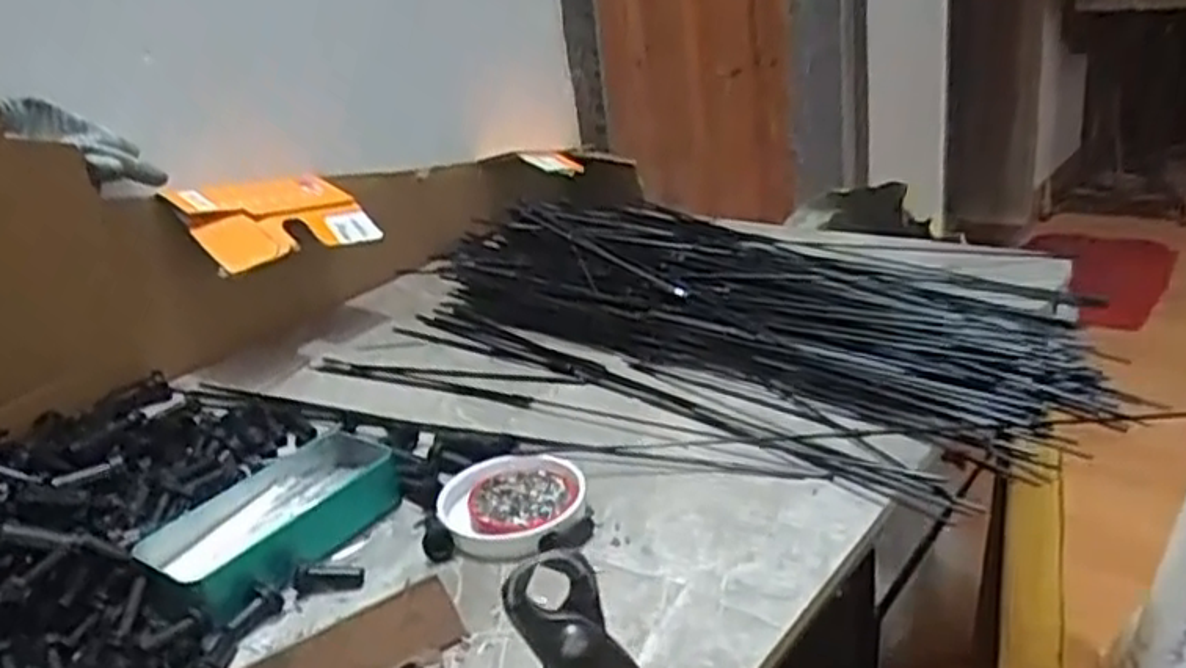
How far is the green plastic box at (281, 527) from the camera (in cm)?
59.2
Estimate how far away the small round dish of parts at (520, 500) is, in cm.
59.1
